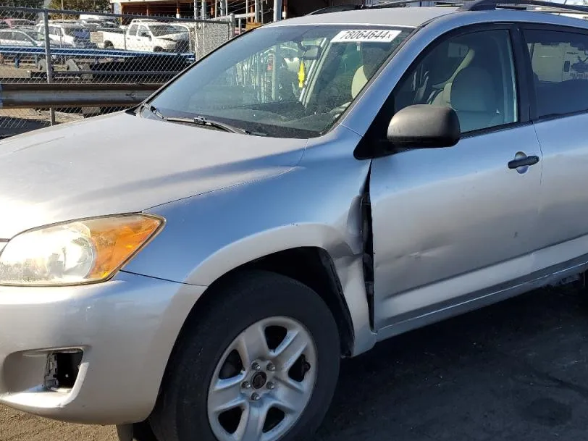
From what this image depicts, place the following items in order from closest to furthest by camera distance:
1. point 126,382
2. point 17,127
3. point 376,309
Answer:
point 126,382 < point 376,309 < point 17,127

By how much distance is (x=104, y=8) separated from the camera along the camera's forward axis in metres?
65.1

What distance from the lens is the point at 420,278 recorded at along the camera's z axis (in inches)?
135

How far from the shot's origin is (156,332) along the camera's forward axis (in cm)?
259

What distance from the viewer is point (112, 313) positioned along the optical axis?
251 cm

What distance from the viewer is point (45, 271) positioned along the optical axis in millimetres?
2591

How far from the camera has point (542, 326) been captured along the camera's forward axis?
15.5 feet

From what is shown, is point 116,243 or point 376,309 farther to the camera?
point 376,309

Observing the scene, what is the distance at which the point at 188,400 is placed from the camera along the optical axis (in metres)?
2.71

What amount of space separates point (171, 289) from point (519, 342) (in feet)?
8.47

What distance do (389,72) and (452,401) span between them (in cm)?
162

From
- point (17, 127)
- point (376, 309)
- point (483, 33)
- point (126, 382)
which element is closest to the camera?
point (126, 382)

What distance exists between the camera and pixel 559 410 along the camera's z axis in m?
3.63

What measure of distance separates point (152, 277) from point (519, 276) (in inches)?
86.7

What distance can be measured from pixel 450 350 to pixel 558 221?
94 centimetres

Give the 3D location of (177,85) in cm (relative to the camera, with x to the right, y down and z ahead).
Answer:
(-65, -76, 428)

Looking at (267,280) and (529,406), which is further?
(529,406)

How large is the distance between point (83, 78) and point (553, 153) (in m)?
13.5

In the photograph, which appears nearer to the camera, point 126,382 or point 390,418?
point 126,382

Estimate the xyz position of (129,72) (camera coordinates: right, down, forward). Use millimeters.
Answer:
(-3114, -2808, 14489)

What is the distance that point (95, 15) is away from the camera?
10299 millimetres

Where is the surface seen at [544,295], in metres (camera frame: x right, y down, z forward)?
(1.77, 0.53, 5.28)

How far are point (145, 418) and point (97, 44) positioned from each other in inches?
988
